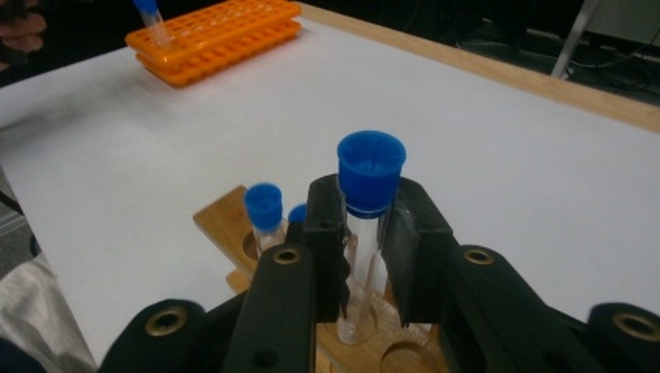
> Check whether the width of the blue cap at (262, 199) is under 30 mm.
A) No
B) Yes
B
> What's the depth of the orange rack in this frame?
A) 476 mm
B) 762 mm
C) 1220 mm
A
